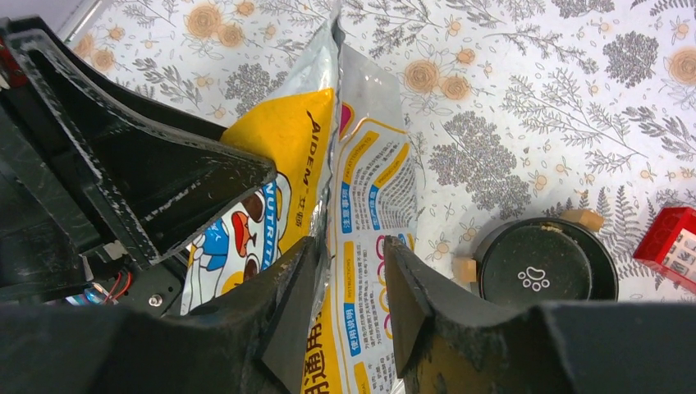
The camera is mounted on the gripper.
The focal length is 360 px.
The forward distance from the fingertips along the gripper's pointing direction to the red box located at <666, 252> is 101 millimetres.
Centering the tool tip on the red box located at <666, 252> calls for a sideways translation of 310 millimetres right.
